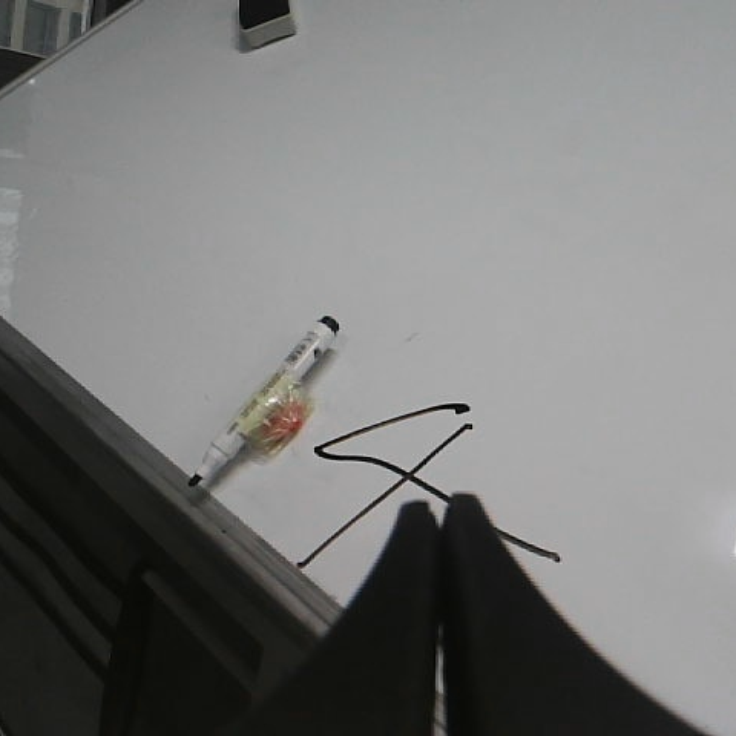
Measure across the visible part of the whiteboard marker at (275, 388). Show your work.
Real size ≈ 13.4 cm
Endpoints: (191, 485), (335, 320)
Apparent size = √((335 − 191)² + (485 − 320)²) = 219 px
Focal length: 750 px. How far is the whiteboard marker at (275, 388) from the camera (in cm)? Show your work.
Depth = focal length × real size ÷ apparent size = 750 × 13.4 ÷ 219 = 45.9 cm
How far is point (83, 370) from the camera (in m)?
0.54
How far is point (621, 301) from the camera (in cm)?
45.7
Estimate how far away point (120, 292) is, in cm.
58.7
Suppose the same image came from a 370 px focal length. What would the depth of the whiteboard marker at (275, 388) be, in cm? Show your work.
Depth = focal length × real size ÷ apparent size = 370 × 13.4 ÷ 219 = 22.6 cm
